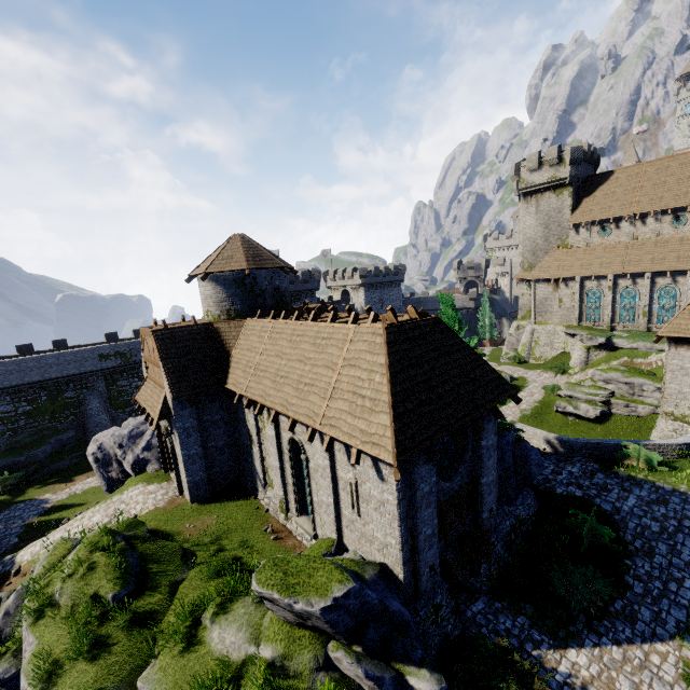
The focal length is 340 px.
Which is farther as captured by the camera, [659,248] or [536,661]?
[659,248]

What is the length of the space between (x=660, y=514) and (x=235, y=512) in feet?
62.5

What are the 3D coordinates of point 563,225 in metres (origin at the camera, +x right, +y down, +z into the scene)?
(26.36, -14.38, 41.66)

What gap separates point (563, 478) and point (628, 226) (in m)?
33.6

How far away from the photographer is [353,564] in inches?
400

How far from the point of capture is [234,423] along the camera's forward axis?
19.3 meters

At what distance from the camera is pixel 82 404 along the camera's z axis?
38.0 metres

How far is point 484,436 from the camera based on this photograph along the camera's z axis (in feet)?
41.6

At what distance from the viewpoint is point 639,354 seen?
3175cm

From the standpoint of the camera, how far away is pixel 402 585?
1065 centimetres

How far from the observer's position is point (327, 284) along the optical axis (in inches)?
2603

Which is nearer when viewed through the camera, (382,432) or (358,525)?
(382,432)

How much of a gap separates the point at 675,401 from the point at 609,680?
56.5 feet

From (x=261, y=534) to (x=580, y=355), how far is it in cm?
3488

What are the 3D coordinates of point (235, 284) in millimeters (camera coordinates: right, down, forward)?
(-6126, -3410, 19312)

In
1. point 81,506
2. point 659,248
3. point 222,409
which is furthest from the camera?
point 659,248

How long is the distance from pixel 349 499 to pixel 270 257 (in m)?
14.4

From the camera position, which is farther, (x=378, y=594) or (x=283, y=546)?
(x=283, y=546)

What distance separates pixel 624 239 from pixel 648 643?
39140 millimetres

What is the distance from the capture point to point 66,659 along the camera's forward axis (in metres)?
10.1

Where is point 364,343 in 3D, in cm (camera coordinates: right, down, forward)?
(68, -5, 1170)

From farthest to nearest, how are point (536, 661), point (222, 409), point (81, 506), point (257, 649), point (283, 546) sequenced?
point (81, 506) > point (222, 409) > point (283, 546) > point (536, 661) > point (257, 649)

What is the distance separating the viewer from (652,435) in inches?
857
